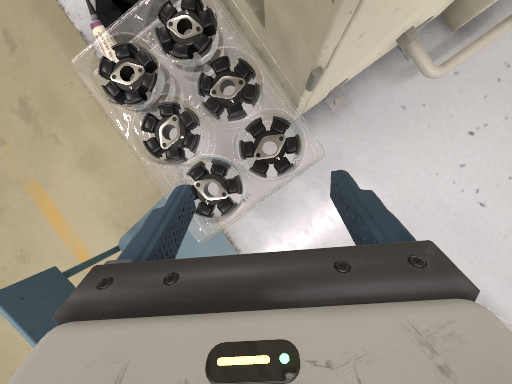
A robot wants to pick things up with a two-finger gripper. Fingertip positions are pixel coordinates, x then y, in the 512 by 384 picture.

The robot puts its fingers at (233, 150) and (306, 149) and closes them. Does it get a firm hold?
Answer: Yes

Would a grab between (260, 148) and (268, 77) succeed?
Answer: No

